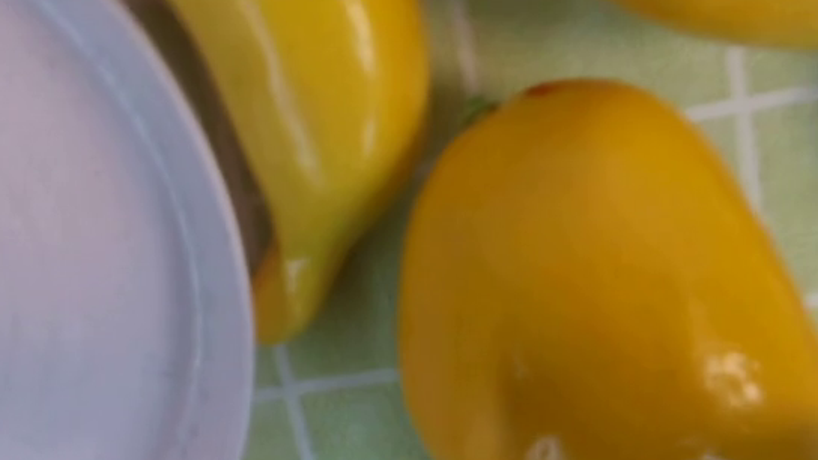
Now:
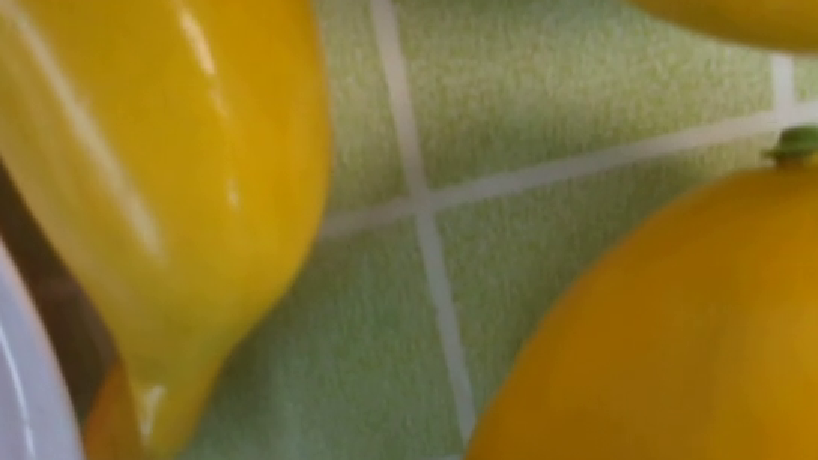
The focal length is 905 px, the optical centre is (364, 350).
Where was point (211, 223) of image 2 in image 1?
[355, 141]
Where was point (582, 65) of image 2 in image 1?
[596, 63]
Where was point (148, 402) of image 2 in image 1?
[293, 272]
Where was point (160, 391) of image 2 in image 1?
[302, 262]
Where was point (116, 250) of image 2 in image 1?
[293, 157]
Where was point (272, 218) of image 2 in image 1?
[393, 143]
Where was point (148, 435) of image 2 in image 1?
[291, 302]
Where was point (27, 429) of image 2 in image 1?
[202, 305]
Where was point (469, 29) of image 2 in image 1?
[521, 37]
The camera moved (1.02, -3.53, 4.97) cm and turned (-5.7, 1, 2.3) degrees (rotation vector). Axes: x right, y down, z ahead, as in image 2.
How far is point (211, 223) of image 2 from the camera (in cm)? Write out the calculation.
In image 1: (355, 141)
Lens distortion: small
Corrected for the turn = (355, 141) rotated by (5.7, -1, -2.3) degrees = (328, 44)
Shift in y = 44 - 223 = -179 px
Pixels from centre = 44 - 350 = -306 px
Depth = (focal length * move down - pixels from centre * move ahead) / shift = (905 * (-3.53) - (-306) * 4.97) / (-179) = (-3194.65 - (-1520.82)) / (-179) = -1673.83 / (-179) = 9.4 cm
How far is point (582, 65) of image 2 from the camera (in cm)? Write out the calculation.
In image 1: (596, 63)
Lens distortion: small
Corrected for the turn = (596, 63) rotated by (5.7, -1, -2.3) degrees = (574, -47)
Shift in y = -47 - 65 = -112 px
Pixels from centre = -47 - 350 = -397 px
Depth = (focal length * move down - pixels from centre * move ahead) / shift = (905 * (-3.53) - (-397) * 4.97) / (-112) = (-3194.65 - (-1973.09)) / (-112) = -1221.56 / (-112) = 10.9 cm
